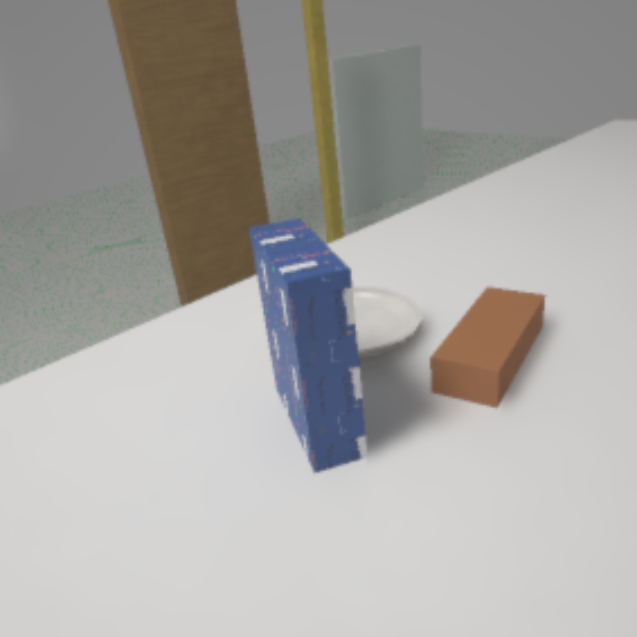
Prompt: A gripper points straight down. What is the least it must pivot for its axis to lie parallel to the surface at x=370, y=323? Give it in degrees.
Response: 90°

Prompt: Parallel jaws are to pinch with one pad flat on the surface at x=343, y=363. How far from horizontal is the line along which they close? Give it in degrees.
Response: 0°

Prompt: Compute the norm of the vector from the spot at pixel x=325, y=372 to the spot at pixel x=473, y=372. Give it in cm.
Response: 13.2 cm

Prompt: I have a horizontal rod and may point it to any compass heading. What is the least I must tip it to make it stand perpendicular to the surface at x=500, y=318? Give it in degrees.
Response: 90°

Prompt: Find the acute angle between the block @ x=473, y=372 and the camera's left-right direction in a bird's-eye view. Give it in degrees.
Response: 58°

